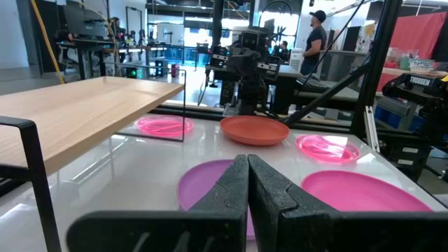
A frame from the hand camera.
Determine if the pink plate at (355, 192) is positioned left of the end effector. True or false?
False

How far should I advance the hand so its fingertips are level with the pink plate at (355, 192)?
~25.8 cm

